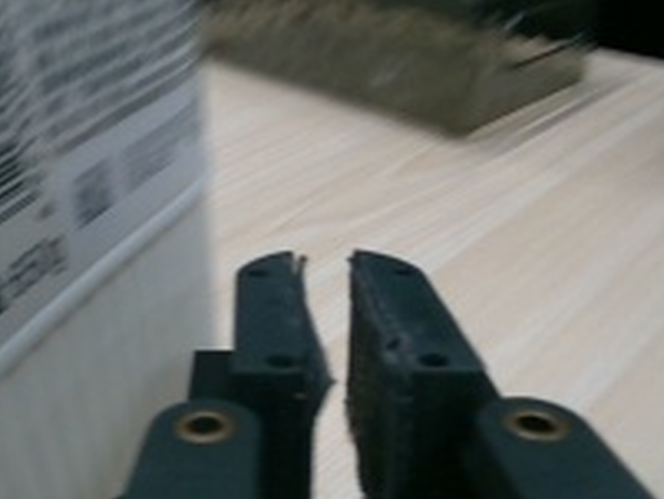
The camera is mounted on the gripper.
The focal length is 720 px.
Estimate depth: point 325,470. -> 19.9 centimetres
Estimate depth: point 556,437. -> 7.1 centimetres
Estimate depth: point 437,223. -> 31.9 centimetres
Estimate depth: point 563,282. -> 28.3 centimetres
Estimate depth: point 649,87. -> 46.5 centimetres
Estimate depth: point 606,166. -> 37.0 centimetres
